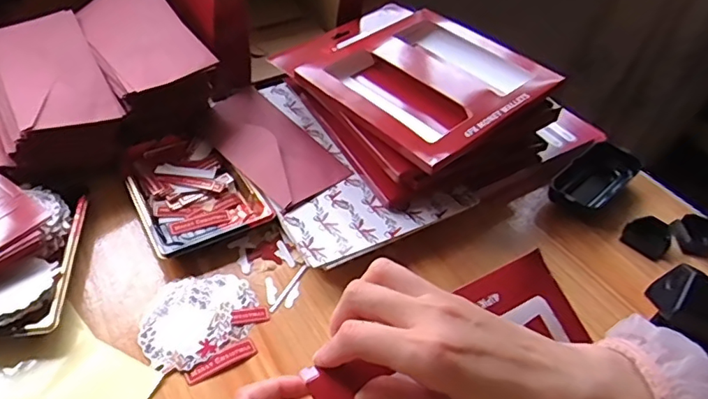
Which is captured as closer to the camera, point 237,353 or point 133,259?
point 237,353

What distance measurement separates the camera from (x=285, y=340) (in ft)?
1.411

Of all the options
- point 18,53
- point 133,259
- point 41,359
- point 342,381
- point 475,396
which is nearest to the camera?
point 475,396

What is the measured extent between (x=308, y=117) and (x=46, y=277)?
0.313m

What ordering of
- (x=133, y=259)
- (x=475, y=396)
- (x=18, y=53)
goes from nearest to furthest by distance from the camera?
1. (x=475, y=396)
2. (x=133, y=259)
3. (x=18, y=53)

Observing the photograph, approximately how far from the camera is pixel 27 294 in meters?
0.398

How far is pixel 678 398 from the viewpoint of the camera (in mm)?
281

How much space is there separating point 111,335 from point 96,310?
0.031 meters

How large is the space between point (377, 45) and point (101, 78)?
295 mm

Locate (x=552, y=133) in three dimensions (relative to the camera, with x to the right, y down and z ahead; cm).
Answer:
(21.7, -7.3, 61.7)

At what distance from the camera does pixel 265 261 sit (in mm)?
482

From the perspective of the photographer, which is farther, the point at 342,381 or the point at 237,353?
the point at 237,353

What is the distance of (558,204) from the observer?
1.824ft

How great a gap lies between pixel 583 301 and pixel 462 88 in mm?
243

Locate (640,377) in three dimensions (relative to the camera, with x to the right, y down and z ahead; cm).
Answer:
(14.8, 9.3, 29.1)

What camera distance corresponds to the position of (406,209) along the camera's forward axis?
0.510m

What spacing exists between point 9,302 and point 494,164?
1.541 ft

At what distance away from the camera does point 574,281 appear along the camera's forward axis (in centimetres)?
50.3

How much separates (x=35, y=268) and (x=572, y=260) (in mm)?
479

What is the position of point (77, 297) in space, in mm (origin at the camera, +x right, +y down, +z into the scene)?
(-238, 84, 436)

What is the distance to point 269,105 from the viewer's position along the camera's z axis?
59.7 centimetres

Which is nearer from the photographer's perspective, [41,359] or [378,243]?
[41,359]

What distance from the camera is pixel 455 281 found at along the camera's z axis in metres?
0.490
